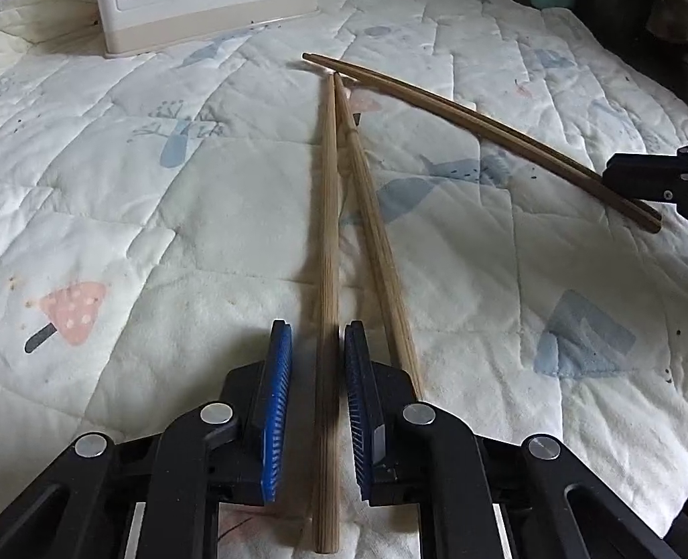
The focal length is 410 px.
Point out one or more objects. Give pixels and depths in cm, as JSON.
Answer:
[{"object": "quilted cloth", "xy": [48, 213], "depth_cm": 14.8}]

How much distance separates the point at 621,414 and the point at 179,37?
0.353m

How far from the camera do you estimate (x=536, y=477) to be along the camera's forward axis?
0.206 ft

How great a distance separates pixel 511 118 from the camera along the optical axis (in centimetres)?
22.3

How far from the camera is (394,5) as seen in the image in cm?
34.4

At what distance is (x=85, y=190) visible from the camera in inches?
6.23

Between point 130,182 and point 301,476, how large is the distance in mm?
141

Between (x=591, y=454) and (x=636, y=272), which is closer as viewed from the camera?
(x=591, y=454)

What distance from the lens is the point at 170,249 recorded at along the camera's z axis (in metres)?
0.145

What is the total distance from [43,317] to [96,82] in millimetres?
186

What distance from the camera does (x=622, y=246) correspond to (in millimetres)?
167

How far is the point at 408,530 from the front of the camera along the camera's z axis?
0.318 feet

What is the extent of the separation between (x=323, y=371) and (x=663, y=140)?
30.9 centimetres

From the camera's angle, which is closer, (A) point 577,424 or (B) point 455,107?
(A) point 577,424

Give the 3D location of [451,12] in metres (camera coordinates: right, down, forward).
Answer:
(0.114, -0.267, 0.346)

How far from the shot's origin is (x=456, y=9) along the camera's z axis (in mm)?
356

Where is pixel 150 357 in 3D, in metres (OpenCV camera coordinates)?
(-0.061, 0.026, 0.120)
